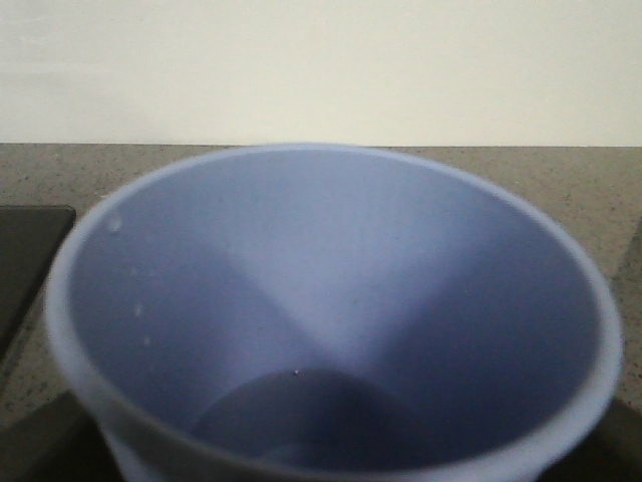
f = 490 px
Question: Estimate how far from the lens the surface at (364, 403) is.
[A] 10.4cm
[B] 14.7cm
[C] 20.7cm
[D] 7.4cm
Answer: [B]

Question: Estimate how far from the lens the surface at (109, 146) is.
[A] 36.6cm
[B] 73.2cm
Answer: [A]

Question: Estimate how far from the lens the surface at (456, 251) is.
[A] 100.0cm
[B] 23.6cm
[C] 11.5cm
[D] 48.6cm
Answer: [C]

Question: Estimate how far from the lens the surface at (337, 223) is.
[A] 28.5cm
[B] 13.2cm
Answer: [B]

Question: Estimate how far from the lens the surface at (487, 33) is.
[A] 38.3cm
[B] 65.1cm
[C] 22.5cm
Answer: [A]

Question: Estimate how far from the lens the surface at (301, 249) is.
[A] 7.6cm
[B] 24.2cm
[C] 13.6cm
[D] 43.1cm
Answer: [C]

